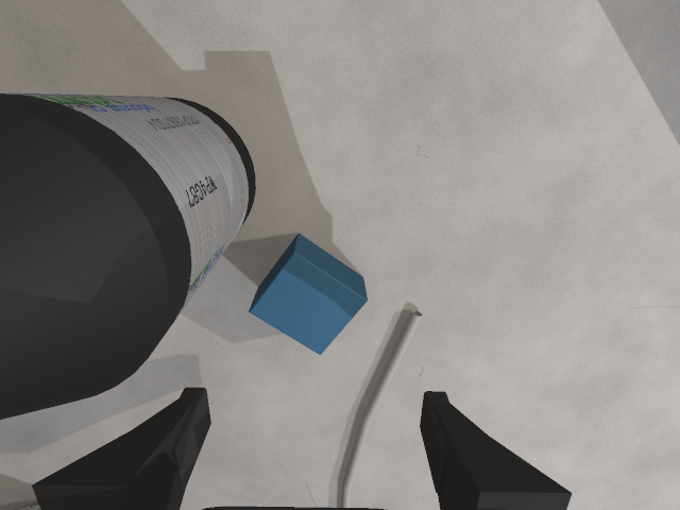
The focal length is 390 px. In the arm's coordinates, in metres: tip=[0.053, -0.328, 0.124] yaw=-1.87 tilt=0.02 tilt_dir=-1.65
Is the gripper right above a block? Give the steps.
Block: pixel (309, 294)
Going straight down, the gripper lands at: (319, 326)
Offset right in the image: about -0.003 m
Offset up in the image: about 0.027 m
Image right, in the arm's axes = (cos(yaw), sin(yaw)) = (cos(-1.87), sin(-1.87)) = (-0.295, -0.956)
Image up, in the arm's axes = (-sin(yaw), cos(yaw)) = (0.956, -0.295)
Move = offset right * image right + offset up * image up = -0.003 * (-0.295, -0.956) + 0.027 * (0.956, -0.295) = (0.027, -0.005) m
Target = tip + move = (0.053, -0.328) + (0.027, -0.005) = (0.080, -0.333) m
Length of the move = sqrt(0.027^2 + (-0.005)^2) = 0.027 m
Lined up (within 0.02 m)? 0.027 >= 0.02, so no
